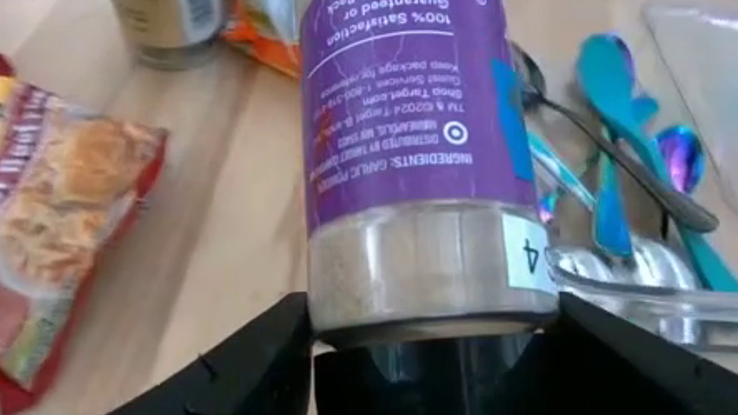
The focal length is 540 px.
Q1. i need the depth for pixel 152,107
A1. Estimated at 30 centimetres.

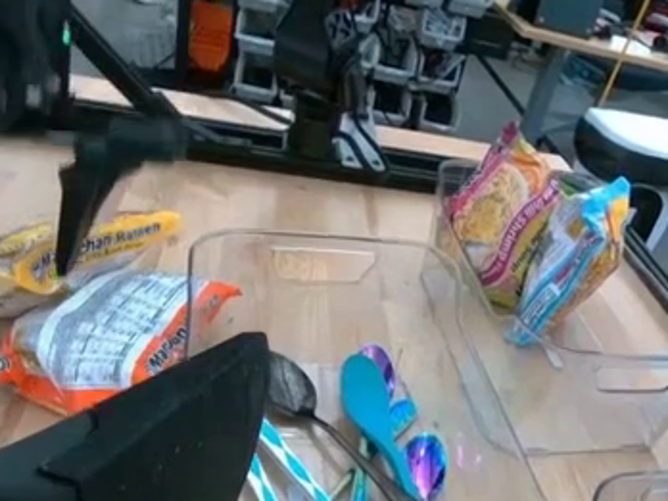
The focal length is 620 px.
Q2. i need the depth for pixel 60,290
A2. Estimated at 43 centimetres.

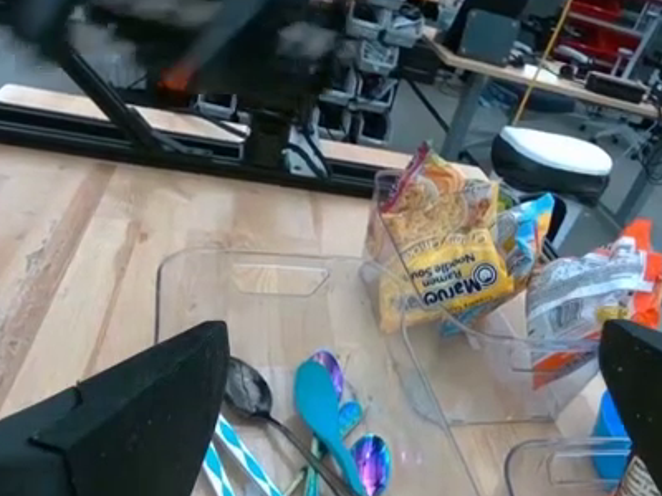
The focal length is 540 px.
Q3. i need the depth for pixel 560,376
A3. Estimated at 42 centimetres.

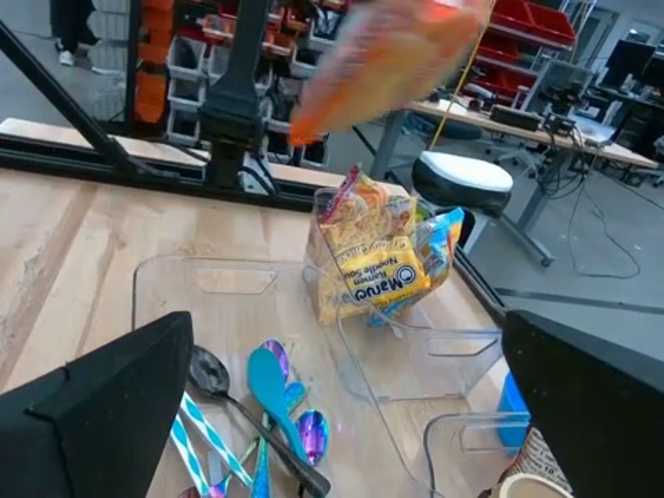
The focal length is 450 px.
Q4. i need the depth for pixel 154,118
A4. Estimated at 257 centimetres.

